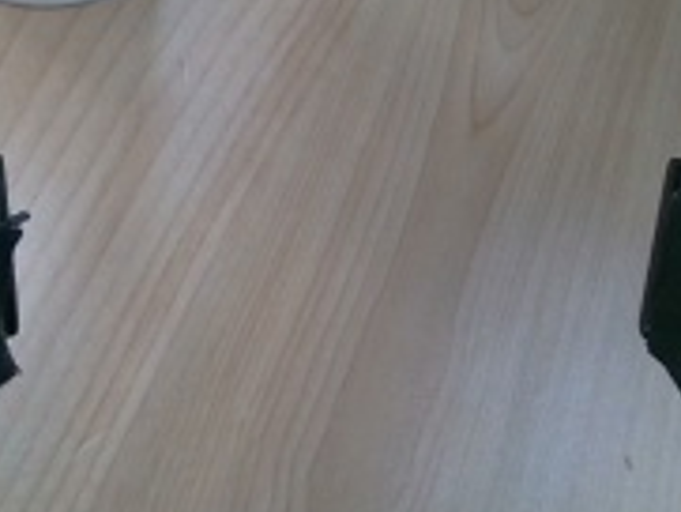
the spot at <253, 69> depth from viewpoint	218 mm
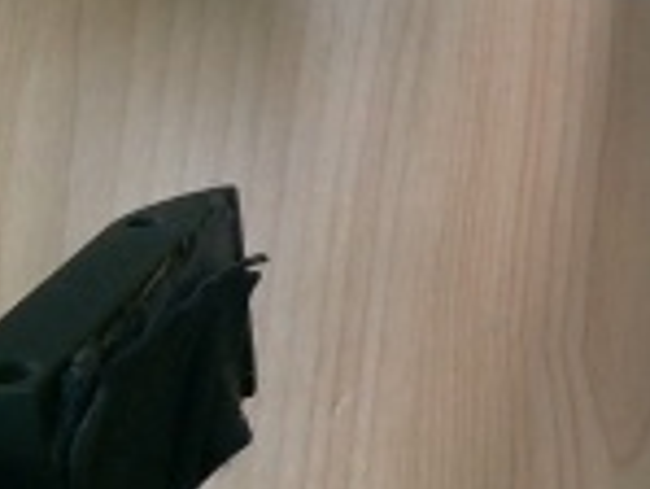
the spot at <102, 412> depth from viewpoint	76 mm
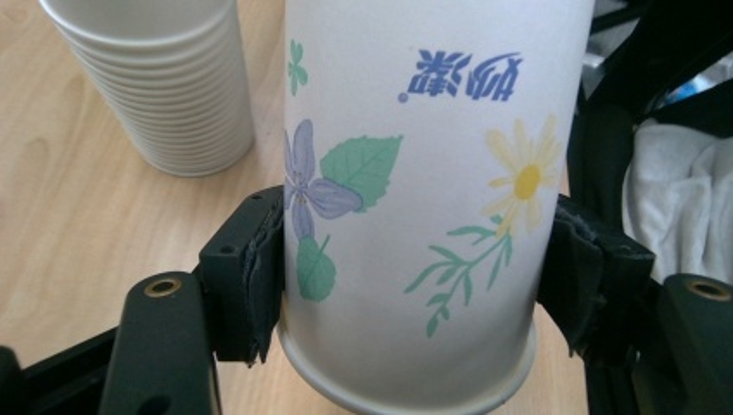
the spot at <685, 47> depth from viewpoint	373 mm
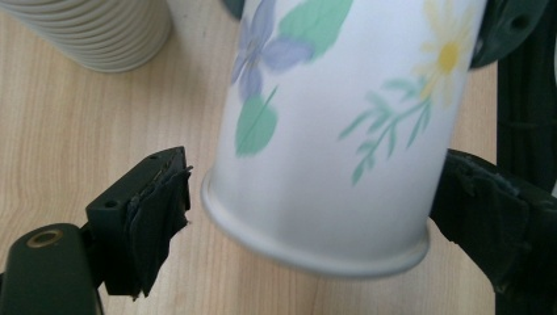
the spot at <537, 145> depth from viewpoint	199 mm
